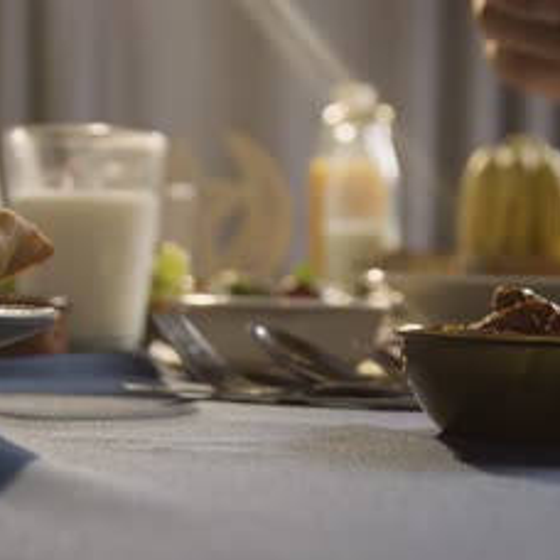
The small bowl of food at (544,372) sits 0.803 metres from the camera.
The metal spoon at (318,364) is more remote from the camera than the point at (551,347) by 0.212 metres.
From where the picture was taken, the fork at (212,362) is about 1.024 metres away.
From the small bowl of food at (544,372) to the metal spoon at (318,364) it is 0.225 metres.
